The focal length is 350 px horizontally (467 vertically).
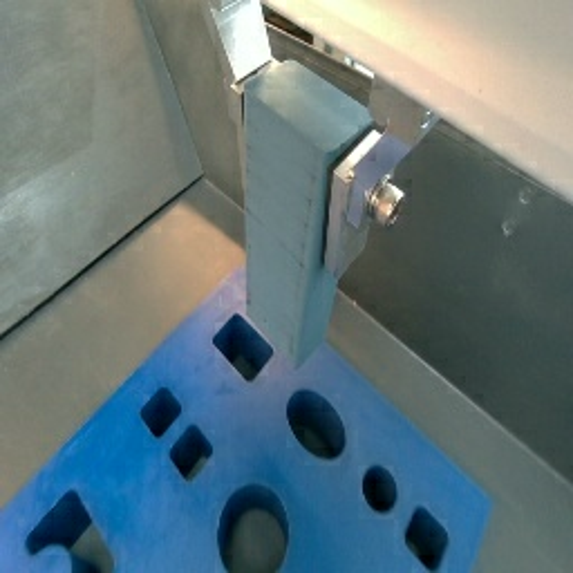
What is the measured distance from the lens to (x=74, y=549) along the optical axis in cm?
24.1

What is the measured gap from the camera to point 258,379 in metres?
0.259

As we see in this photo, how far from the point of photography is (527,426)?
286mm

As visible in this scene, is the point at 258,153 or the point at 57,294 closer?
the point at 258,153

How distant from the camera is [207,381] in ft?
0.842

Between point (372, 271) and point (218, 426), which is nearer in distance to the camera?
point (218, 426)

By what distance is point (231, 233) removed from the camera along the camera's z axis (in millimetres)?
402

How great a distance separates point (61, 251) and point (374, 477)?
0.338 metres

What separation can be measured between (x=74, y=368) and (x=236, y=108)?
27.6cm

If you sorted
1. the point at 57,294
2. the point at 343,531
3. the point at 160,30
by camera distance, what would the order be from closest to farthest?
the point at 343,531 → the point at 57,294 → the point at 160,30

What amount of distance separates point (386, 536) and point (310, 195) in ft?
0.575

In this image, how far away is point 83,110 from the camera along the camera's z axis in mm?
375

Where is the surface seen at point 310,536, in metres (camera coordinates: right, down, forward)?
(0.018, 0.113, 0.210)

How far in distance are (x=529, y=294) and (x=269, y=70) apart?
0.238 m

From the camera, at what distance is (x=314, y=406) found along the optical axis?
265 mm

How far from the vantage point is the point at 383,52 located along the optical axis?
0.079m

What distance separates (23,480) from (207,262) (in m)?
0.210

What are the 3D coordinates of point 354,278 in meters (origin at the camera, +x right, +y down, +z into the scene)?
(0.075, -0.006, 0.350)

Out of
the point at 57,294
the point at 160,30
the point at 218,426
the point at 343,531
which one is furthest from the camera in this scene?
the point at 160,30

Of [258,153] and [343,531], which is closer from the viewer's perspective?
[258,153]

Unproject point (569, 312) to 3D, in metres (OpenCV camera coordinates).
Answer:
(0.203, 0.014, 0.243)

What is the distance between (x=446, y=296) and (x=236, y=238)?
22.3 cm

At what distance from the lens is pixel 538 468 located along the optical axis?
0.283 meters
